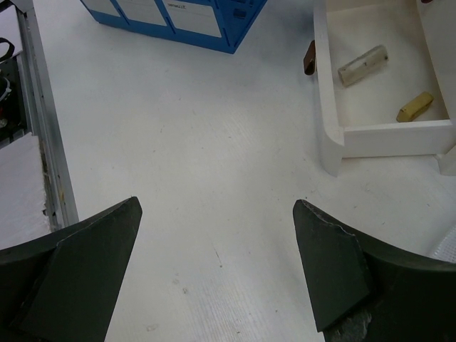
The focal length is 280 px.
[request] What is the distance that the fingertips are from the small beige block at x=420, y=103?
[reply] 27.5 centimeters
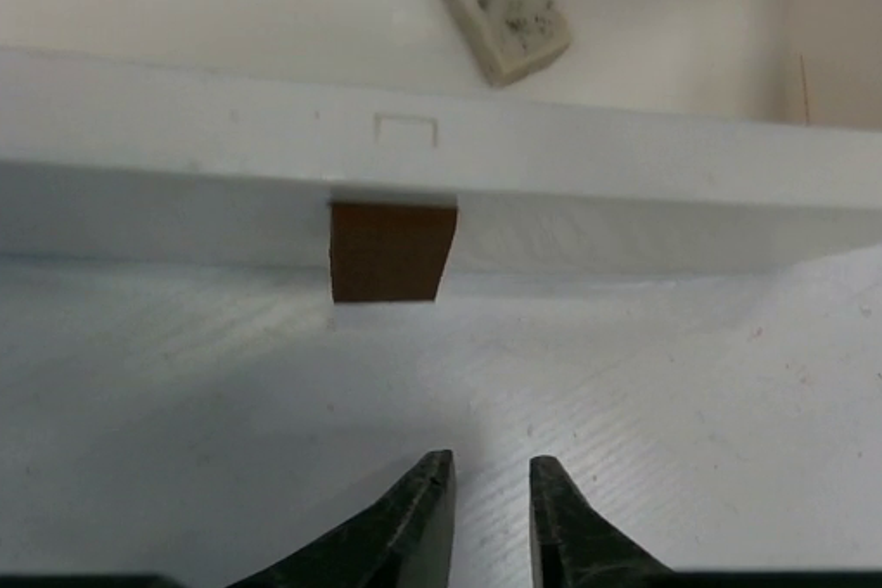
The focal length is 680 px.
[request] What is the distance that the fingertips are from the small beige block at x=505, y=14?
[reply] 10.8 centimeters
